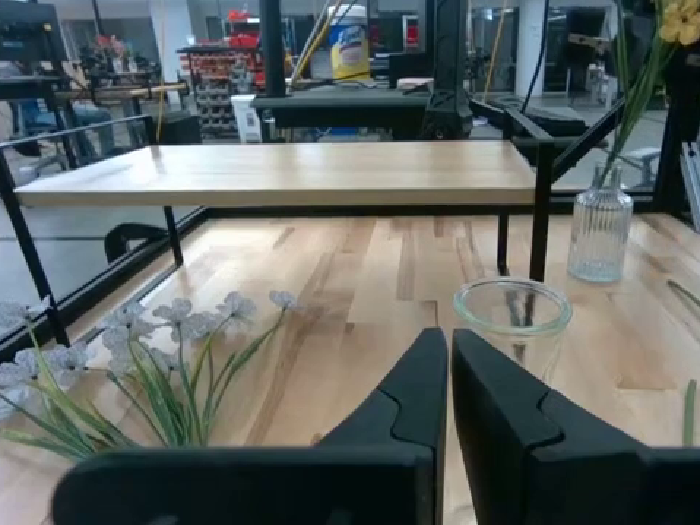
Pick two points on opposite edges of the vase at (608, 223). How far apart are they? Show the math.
Physical size ≈ 5.9 cm
Endpoints: (574, 220), (629, 226)
Apparent size = √((629 − 574)² + (226 − 220)²) = 55 px
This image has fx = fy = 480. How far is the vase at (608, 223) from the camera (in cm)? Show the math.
Depth = focal length × physical size / apparent size = 480 × 5.9 / 55 = 51.5 cm
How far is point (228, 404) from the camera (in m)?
0.38
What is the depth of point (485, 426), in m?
0.07
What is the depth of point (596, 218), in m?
0.52
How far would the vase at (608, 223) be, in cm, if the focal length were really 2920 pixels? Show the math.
Depth = focal length × physical size / apparent size = 2920 × 5.9 / 55 = 313.2 cm
